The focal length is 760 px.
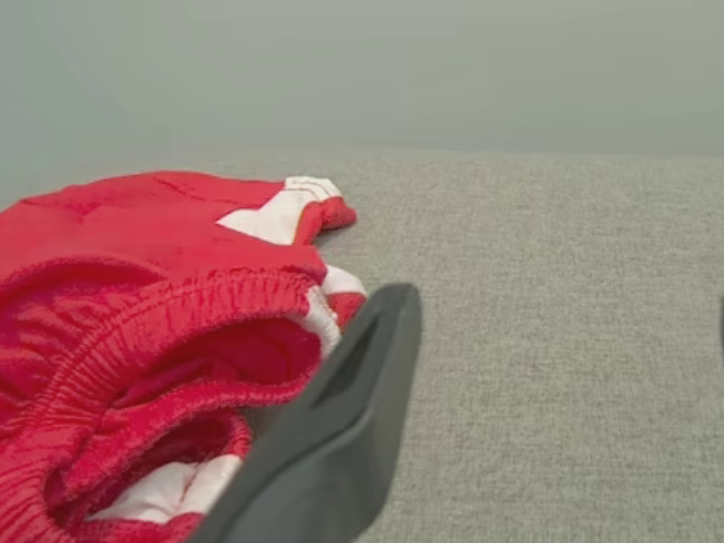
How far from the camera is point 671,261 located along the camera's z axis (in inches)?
11.27

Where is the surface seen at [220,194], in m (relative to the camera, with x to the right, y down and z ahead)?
(-0.064, -0.036, 0.370)

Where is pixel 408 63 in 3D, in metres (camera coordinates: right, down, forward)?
(0.042, -0.187, 0.679)

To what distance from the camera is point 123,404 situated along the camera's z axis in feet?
0.743

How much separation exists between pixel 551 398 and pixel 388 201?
0.155 meters

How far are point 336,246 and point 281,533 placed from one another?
25.8 centimetres

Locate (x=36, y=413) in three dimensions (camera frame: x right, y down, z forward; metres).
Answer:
(-0.085, 0.038, 0.223)

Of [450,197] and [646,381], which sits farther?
[450,197]

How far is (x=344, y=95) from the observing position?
28.02 inches

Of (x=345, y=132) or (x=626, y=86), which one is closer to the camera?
(x=626, y=86)

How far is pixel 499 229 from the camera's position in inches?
12.73

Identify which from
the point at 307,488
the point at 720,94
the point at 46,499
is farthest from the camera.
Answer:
the point at 720,94

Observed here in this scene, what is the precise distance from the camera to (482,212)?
33.8 centimetres

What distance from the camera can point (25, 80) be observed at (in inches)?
30.68

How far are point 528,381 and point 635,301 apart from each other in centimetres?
5.9

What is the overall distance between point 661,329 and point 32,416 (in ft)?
0.637

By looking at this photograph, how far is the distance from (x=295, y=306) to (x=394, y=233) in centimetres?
12.3

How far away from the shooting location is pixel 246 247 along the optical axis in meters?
0.266

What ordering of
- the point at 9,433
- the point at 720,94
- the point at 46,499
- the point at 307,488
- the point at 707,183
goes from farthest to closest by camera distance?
the point at 720,94 > the point at 707,183 > the point at 9,433 > the point at 46,499 > the point at 307,488

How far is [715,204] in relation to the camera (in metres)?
0.325

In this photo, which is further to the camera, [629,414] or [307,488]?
[629,414]

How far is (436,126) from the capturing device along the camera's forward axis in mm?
707

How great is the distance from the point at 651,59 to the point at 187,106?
0.433 meters
